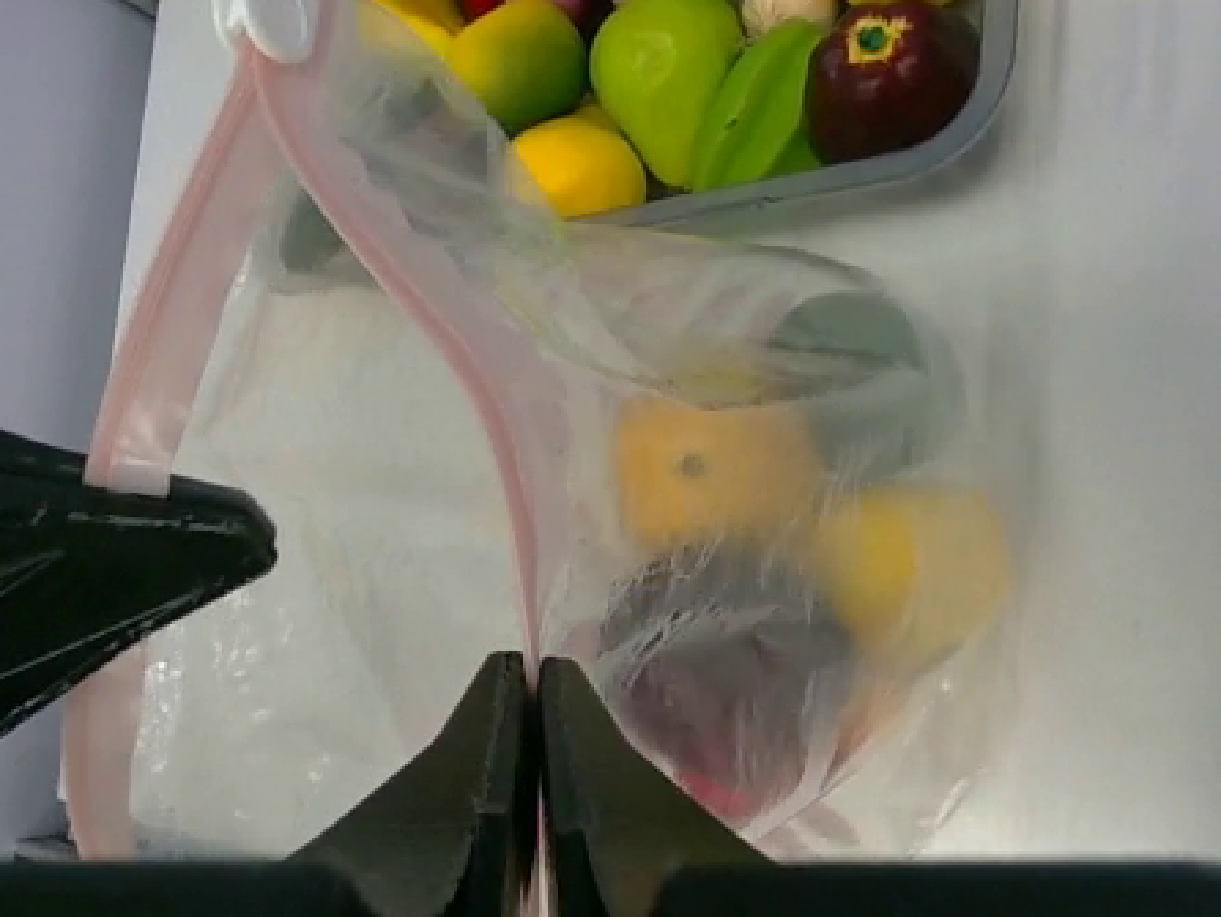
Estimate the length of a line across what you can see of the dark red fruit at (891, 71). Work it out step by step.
Real size: about 5.4 cm
Edges: (883, 4), (901, 145)
Size in the image = sqrt((901 - 883)^2 + (145 - 4)^2) = 142 px
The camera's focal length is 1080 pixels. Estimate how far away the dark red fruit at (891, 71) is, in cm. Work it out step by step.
Depth = focal length * real size / size in the image = 1080 * 5.4 / 142 = 41.1 cm
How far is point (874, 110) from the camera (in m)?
0.415
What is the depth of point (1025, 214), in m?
0.451
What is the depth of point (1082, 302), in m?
0.433
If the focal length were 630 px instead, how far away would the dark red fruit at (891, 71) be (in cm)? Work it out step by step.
Depth = focal length * real size / size in the image = 630 * 5.4 / 142 = 24.0 cm
